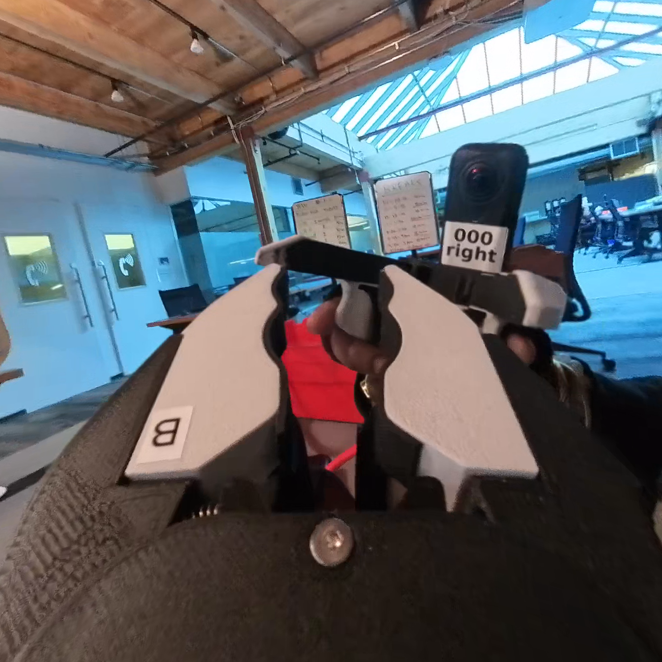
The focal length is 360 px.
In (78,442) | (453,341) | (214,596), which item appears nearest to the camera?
(214,596)

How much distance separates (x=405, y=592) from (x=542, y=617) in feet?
0.053

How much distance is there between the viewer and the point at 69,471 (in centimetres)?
6.6

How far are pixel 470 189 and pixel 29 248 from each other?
5.382m

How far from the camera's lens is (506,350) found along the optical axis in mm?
87

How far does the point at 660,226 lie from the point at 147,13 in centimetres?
616.4

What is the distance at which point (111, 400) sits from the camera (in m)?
0.078

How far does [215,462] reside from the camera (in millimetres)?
66

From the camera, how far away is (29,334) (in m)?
4.123

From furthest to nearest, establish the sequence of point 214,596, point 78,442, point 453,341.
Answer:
point 453,341 > point 78,442 > point 214,596

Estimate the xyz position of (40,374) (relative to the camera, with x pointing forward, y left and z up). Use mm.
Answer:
(4195, 3283, -468)

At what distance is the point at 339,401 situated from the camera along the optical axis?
1.454 feet

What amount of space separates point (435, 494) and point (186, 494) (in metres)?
0.041

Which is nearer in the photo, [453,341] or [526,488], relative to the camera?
[526,488]

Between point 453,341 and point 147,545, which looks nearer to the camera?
point 147,545

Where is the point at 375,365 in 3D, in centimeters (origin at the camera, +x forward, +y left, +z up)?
(18.2, -2.3, -1.6)

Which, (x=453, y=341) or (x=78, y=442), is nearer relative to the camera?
(x=78, y=442)

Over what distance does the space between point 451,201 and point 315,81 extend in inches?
195.06

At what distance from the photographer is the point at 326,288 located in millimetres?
3978

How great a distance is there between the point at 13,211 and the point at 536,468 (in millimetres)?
5523

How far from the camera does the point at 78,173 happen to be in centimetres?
460.4

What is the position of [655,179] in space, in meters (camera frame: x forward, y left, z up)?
(4.309, -4.129, 1.937)

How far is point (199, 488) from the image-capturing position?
0.215 ft
